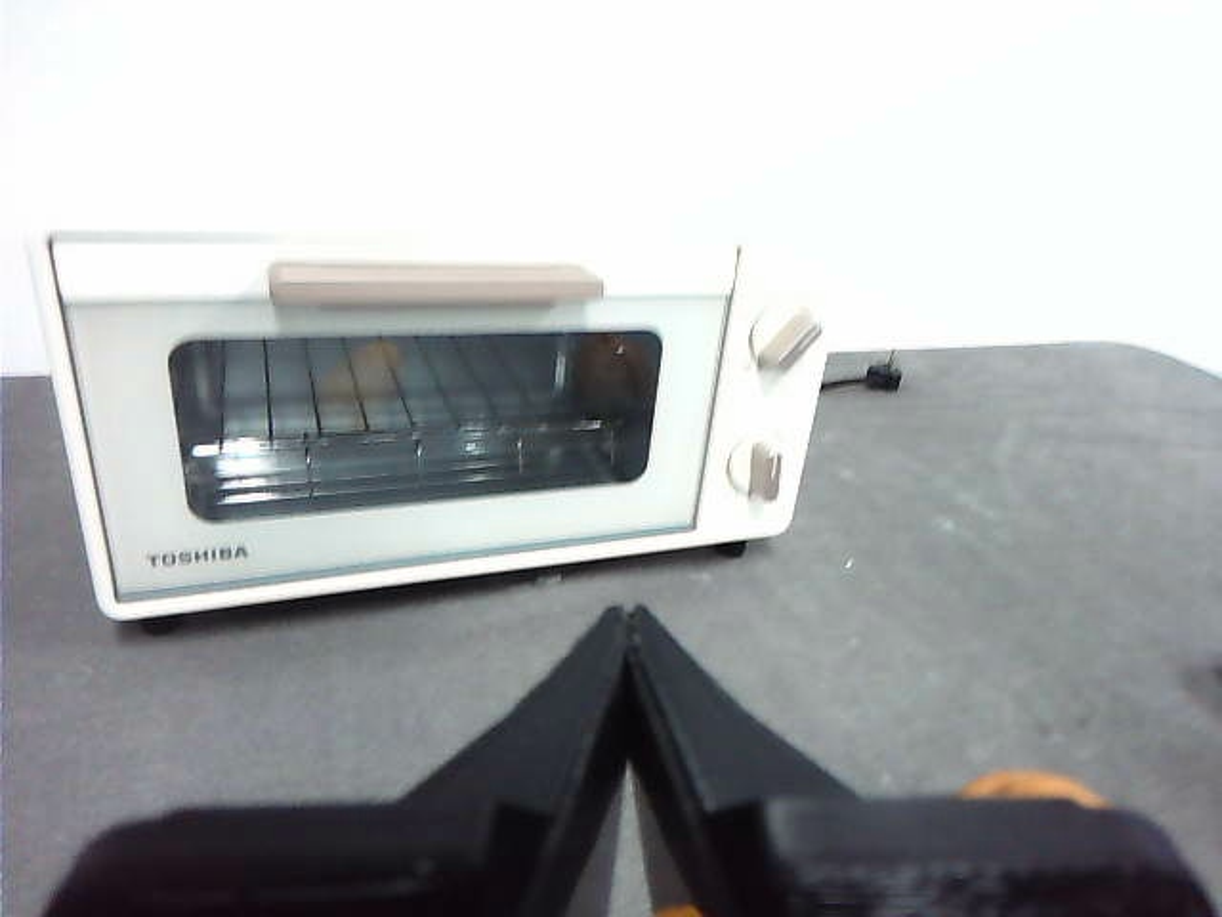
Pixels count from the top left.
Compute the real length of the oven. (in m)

0.338 m

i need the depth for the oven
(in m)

0.440 m

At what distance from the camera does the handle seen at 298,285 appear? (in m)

0.334 m

